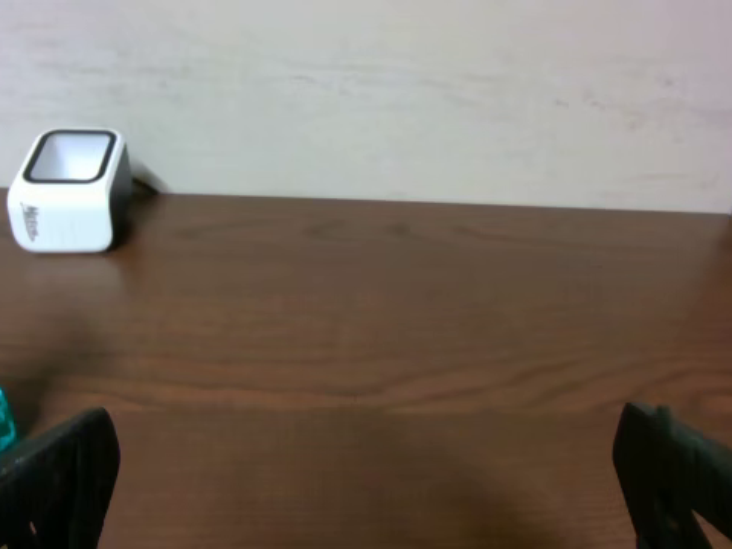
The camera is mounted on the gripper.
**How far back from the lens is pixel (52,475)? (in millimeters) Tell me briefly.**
From the viewpoint of this photo, pixel (52,475) is 75 millimetres away.

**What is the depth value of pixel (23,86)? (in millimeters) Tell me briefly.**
The distance between the lens and pixel (23,86) is 526 millimetres.

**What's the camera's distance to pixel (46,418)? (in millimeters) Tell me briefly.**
Along the camera's viewing axis, pixel (46,418) is 297 millimetres out.

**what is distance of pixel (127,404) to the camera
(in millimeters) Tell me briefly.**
Relative to the camera, pixel (127,404) sits at a depth of 310 millimetres.

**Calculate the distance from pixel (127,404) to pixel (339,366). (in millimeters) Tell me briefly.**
A string stretched from pixel (127,404) to pixel (339,366) would measure 141 millimetres.

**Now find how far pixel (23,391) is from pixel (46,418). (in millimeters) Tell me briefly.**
As the crow flies, pixel (46,418) to pixel (23,391) is 34 millimetres.

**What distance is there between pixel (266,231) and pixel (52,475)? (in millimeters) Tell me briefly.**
The real-world distance between pixel (266,231) and pixel (52,475) is approximately 464 millimetres.

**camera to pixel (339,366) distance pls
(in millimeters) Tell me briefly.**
From where the picture was taken, pixel (339,366) is about 355 millimetres away.

